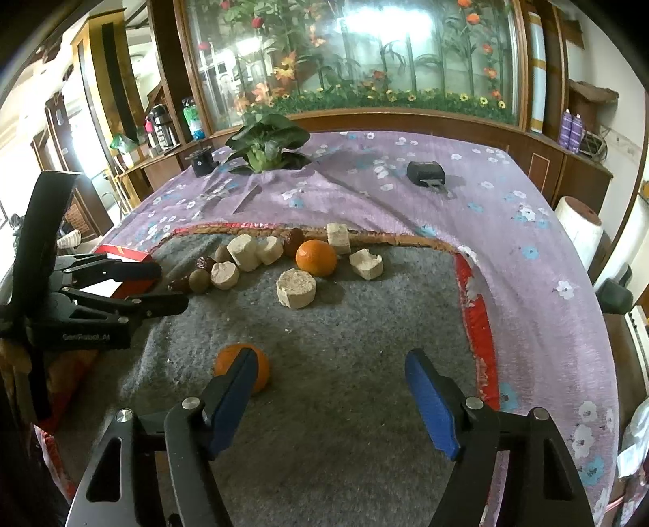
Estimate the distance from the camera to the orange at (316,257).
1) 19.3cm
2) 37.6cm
1
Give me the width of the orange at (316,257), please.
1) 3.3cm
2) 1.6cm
1
